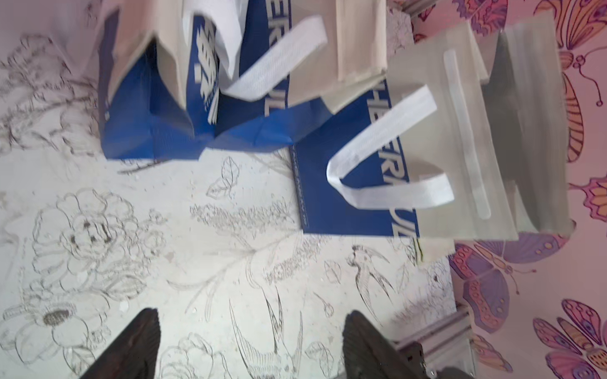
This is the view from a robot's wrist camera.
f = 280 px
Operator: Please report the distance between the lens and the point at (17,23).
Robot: Approximately 25.2cm.
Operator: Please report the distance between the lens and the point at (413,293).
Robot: Approximately 65.8cm.
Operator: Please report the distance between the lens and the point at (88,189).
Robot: Approximately 29.0cm.
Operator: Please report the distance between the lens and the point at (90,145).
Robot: Approximately 29.3cm.
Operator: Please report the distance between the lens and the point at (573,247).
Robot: Approximately 62.9cm.
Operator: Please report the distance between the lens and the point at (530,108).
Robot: Approximately 30.5cm.
